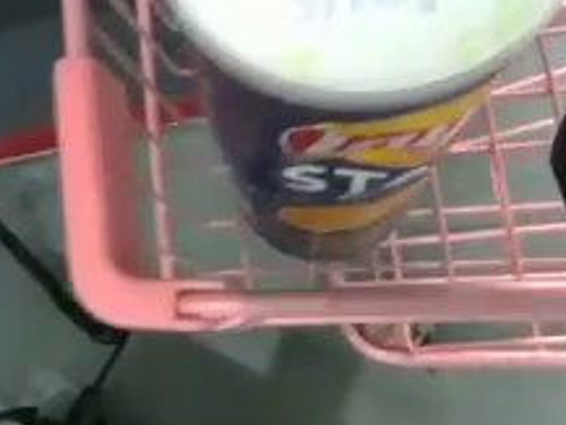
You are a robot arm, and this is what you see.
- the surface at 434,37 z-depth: 4.5 in.
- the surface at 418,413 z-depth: 36.8 in.
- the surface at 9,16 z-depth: 36.9 in.
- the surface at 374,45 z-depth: 4.5 in.
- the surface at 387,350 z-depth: 32.6 in.
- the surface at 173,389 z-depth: 38.6 in.
